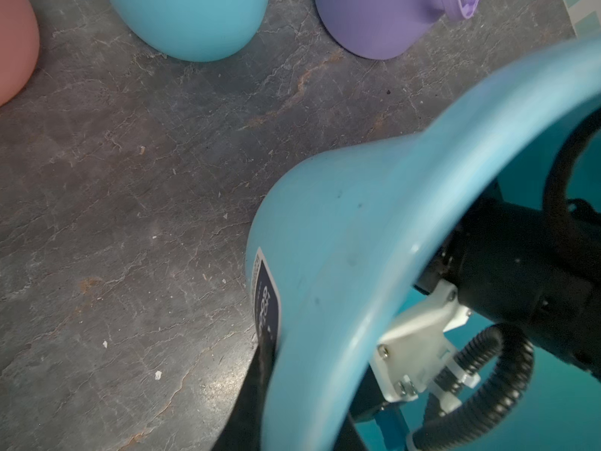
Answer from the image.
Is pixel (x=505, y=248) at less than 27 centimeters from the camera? Yes.
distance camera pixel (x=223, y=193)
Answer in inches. 11.3 inches.
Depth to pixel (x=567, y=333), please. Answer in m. 0.107 meters.
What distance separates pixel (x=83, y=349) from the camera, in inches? 9.5 inches.
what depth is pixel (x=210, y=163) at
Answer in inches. 11.2 inches.
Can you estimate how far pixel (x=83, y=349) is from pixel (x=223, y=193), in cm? 20.1 centimeters.
